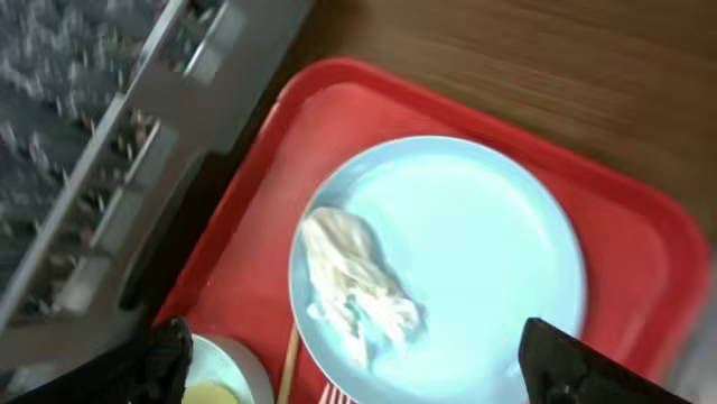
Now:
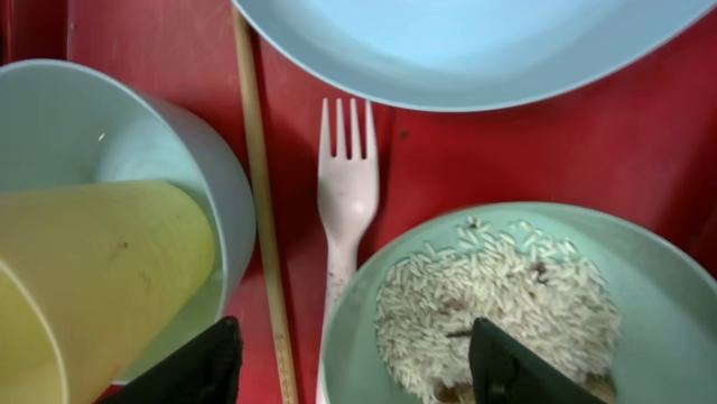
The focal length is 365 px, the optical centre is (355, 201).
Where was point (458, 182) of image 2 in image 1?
out of view
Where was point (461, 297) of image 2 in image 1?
out of view
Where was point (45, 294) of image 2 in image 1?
out of view
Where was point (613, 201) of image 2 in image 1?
out of view
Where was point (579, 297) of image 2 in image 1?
out of view
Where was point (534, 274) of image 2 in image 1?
out of view
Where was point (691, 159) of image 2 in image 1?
out of view
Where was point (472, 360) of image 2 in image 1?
on the gripper
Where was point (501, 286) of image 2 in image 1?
out of view
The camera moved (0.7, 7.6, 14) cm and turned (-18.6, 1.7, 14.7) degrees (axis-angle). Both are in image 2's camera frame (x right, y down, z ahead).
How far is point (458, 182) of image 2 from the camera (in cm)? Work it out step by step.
Match in image 1: out of view, so can't triangulate
Estimated depth ≈ 14.3 cm
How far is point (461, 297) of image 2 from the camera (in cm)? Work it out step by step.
Match in image 1: out of view, so can't triangulate
Estimated depth ≈ 14.4 cm
